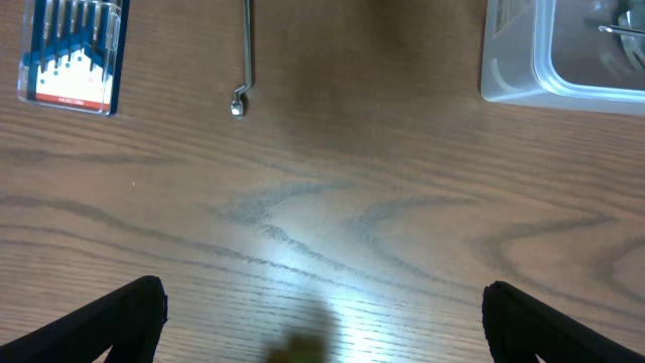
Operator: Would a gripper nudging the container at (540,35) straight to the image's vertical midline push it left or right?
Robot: left
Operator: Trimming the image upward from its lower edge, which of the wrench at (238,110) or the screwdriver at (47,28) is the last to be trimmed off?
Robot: the screwdriver
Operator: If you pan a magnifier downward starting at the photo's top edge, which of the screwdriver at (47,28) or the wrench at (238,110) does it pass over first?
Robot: the screwdriver
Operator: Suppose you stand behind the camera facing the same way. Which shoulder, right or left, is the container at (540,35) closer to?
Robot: right
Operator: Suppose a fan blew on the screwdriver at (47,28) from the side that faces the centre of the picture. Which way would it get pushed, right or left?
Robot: left
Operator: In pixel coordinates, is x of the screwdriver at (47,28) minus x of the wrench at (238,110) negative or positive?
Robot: negative
